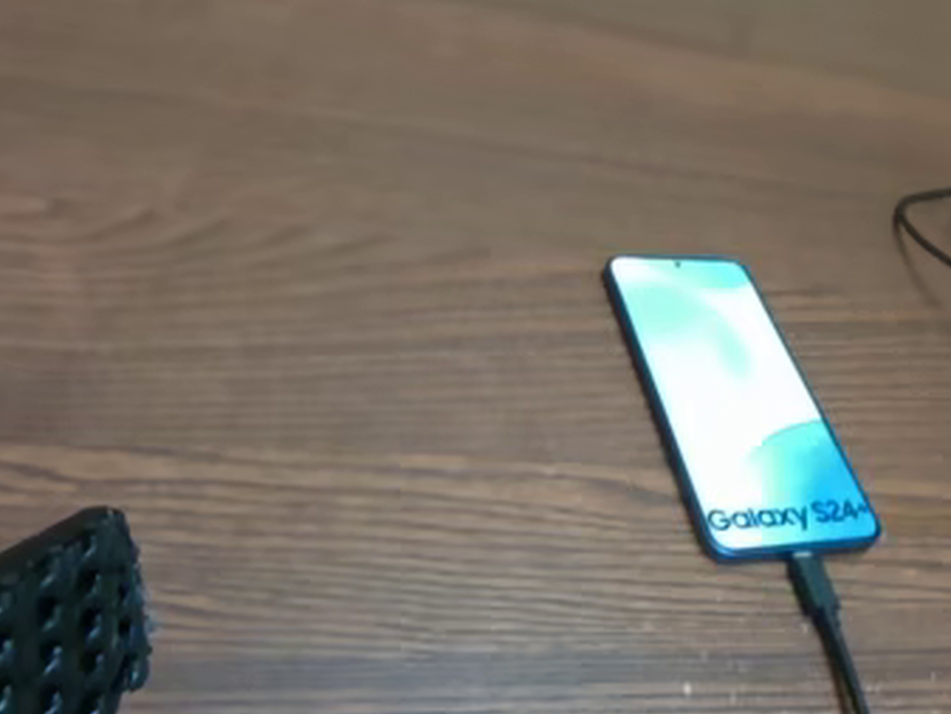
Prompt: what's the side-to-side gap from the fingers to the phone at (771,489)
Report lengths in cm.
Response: 7.3 cm right

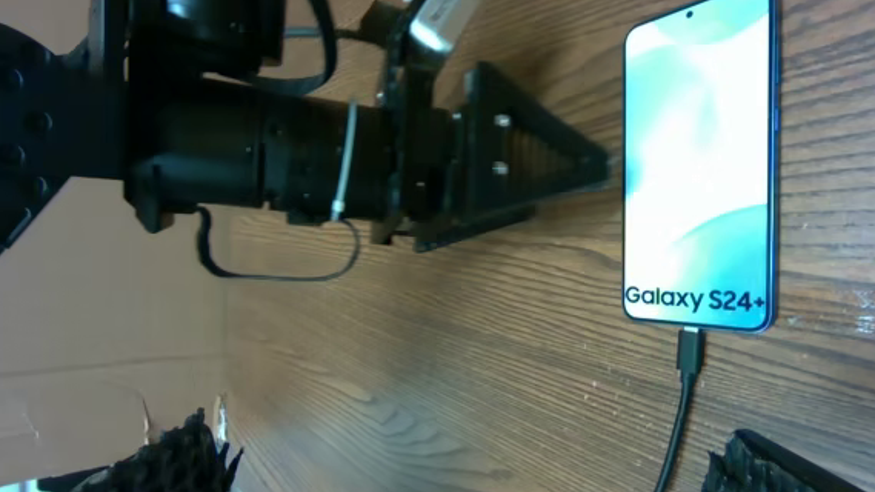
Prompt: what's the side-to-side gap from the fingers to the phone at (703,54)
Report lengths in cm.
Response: 10.5 cm right

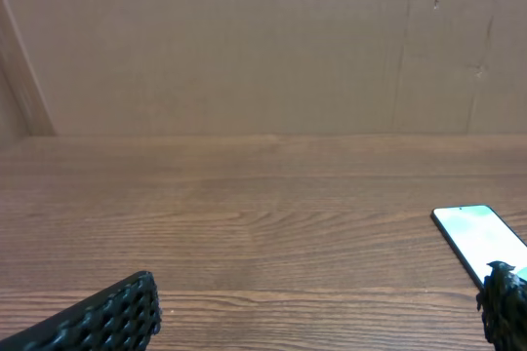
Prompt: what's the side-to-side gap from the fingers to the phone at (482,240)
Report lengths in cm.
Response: 18.6 cm right

